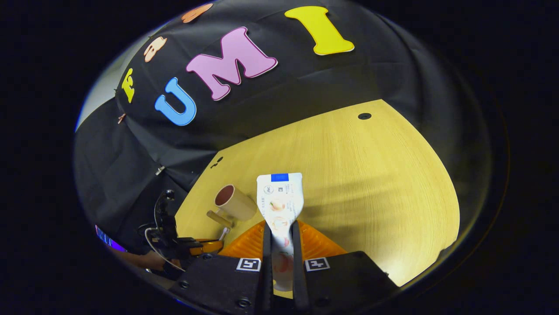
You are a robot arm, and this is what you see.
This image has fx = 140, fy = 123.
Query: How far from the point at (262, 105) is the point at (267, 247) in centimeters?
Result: 63.0 cm
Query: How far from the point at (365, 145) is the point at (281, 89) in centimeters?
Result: 41.2 cm
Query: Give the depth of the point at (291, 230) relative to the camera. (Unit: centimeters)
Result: 11.7 cm
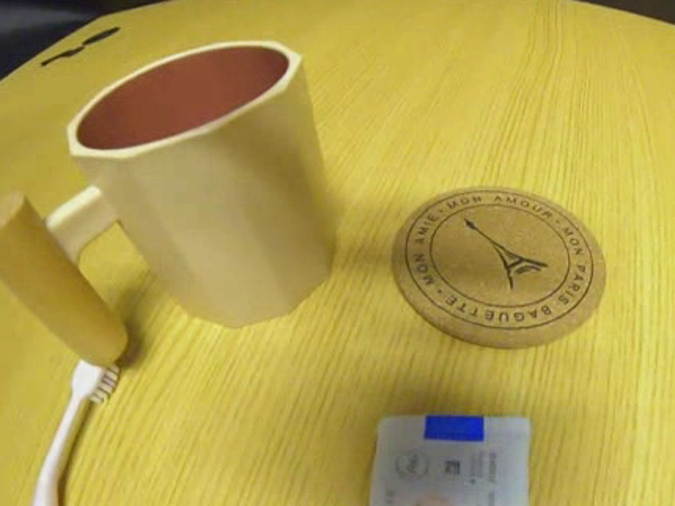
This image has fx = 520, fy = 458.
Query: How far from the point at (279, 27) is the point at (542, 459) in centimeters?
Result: 45.0 cm
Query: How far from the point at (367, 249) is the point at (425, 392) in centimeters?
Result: 7.8 cm
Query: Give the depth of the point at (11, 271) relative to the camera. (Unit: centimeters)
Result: 12.6 cm
